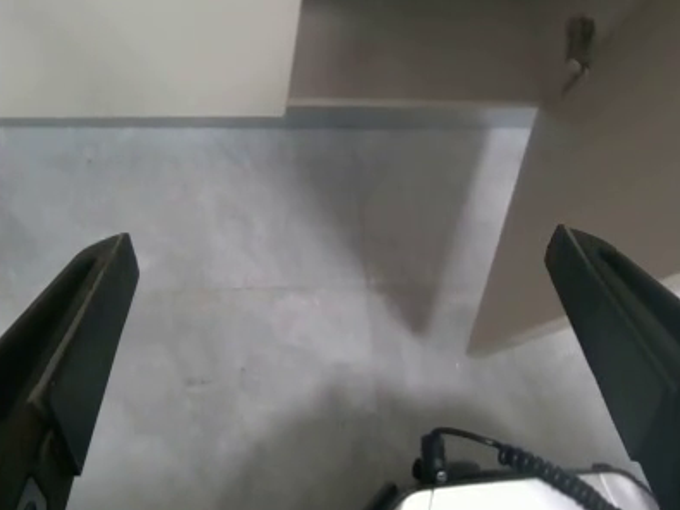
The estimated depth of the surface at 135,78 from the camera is sixty-seven centimetres.
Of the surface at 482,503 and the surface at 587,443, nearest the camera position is the surface at 482,503.
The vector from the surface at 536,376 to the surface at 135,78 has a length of sixty-nine centimetres.
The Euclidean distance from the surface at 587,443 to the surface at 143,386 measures sixty-four centimetres.
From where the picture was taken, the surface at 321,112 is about eighty-four centimetres away.
